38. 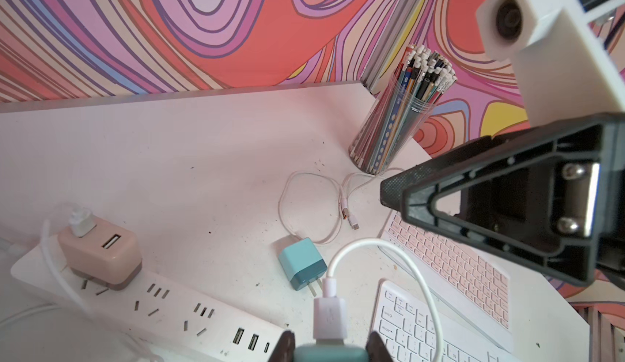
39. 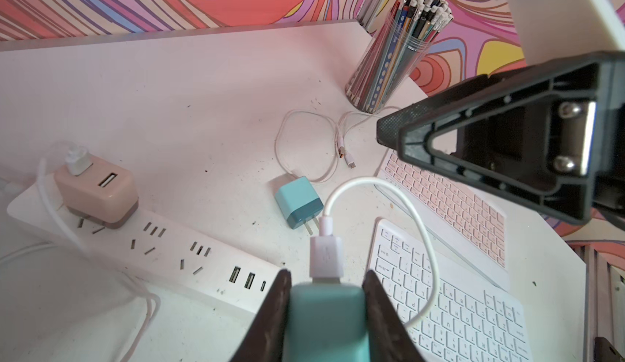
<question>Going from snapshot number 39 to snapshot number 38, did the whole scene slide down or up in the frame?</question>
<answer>Down</answer>
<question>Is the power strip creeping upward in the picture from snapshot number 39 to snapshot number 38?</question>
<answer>No</answer>
